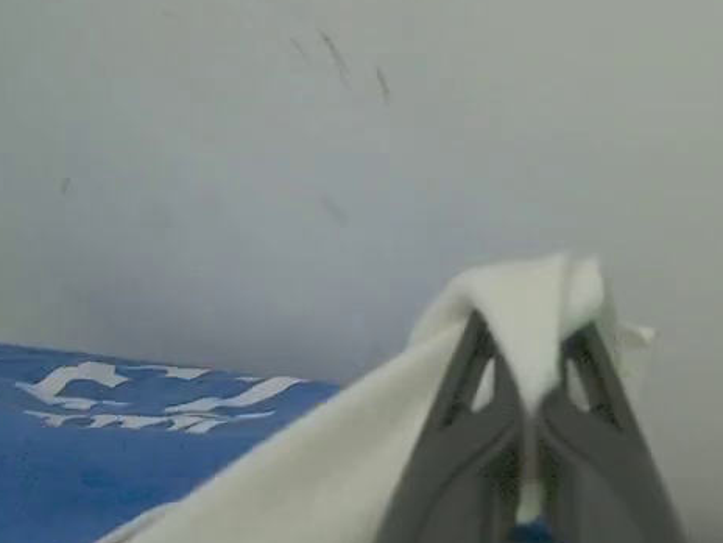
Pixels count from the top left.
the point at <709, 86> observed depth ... 9.9 inches
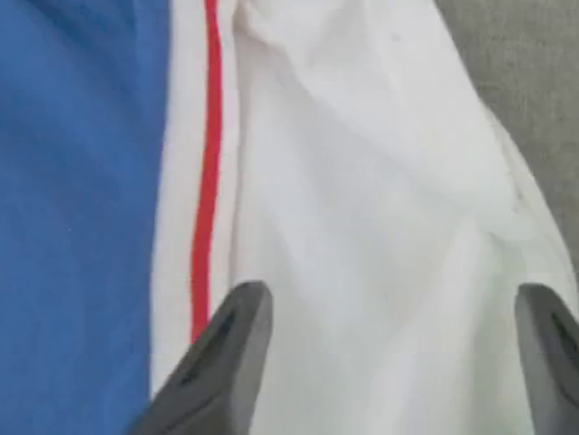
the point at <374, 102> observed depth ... 5.7 inches
